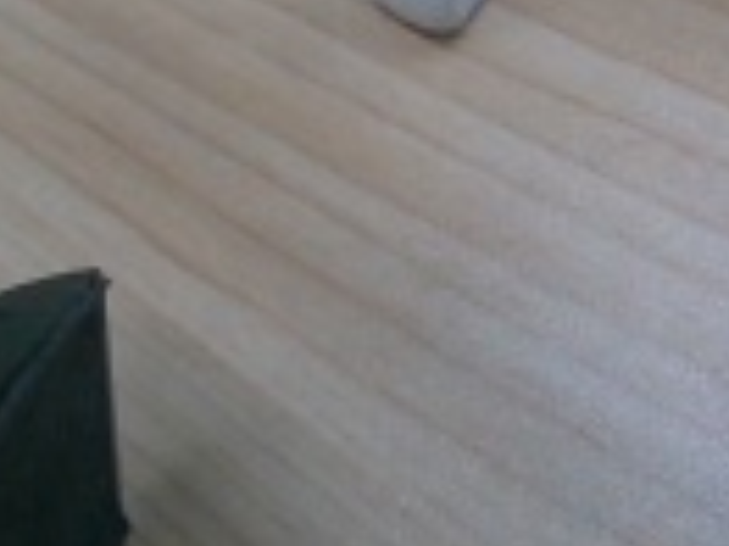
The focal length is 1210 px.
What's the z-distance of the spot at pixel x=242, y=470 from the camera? 11.0 cm.
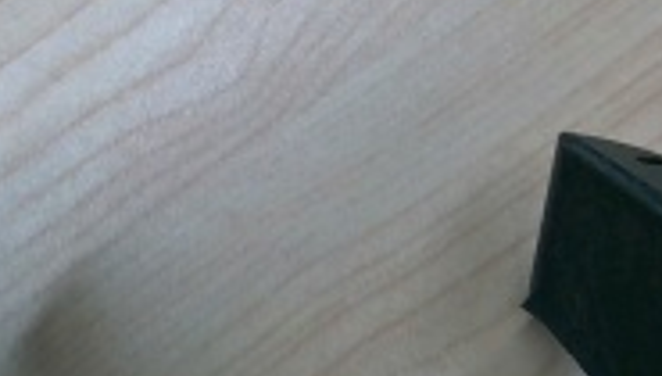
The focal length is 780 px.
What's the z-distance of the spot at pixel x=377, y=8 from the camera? 12.3 cm.
